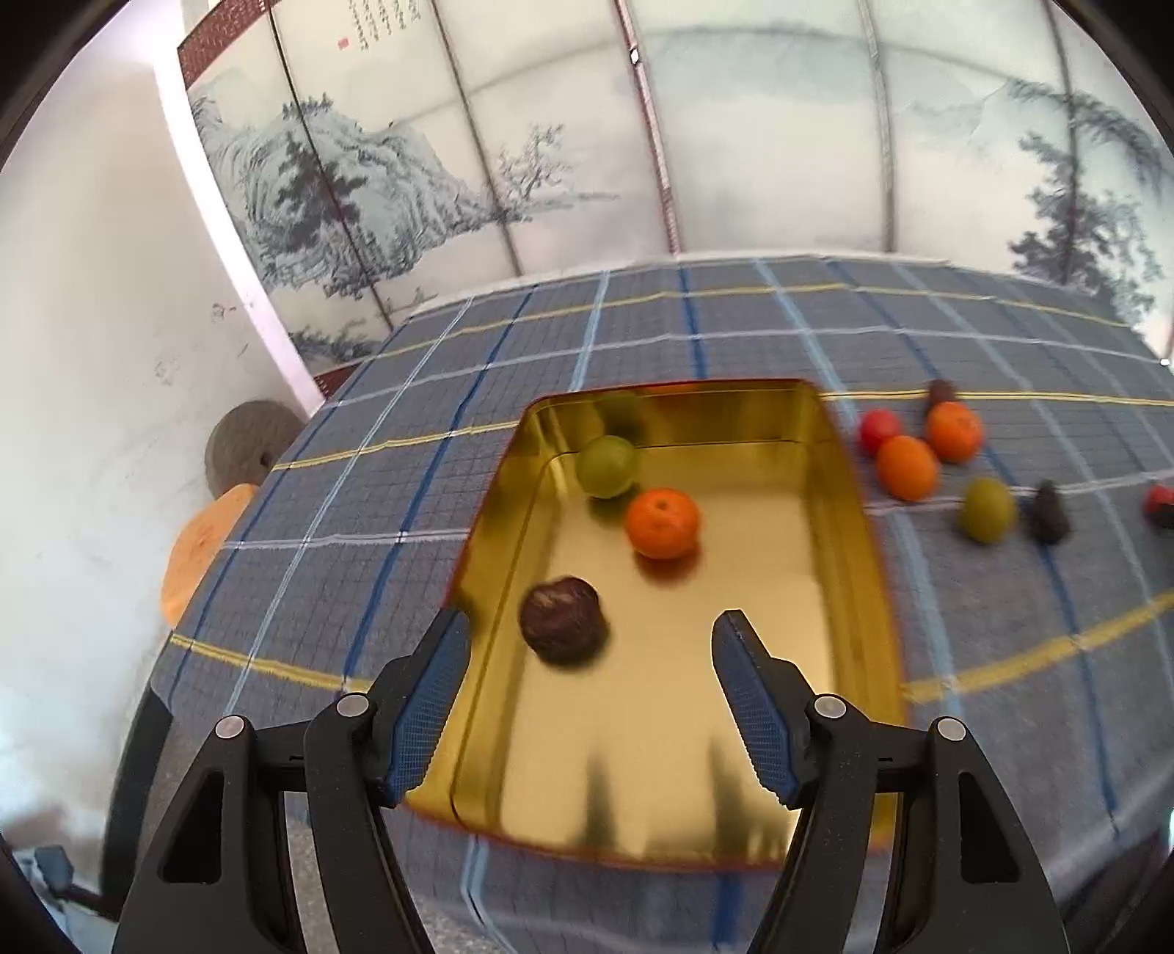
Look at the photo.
Of the gold tin and the stone disc, the one in front from the camera's view is the gold tin.
Taking depth into account, the gold tin located at (855, 514) and the green fruit located at (606, 467) are 136 mm apart.
The span of the green fruit located at (606, 467) from edge to edge is 37 mm.
The physical width of the dark purple fruit located at (563, 621) comes out to 39 mm.
Comparing how far the green fruit located at (606, 467) and the dark purple fruit located at (563, 621) are from the camera, the nearer is the dark purple fruit.
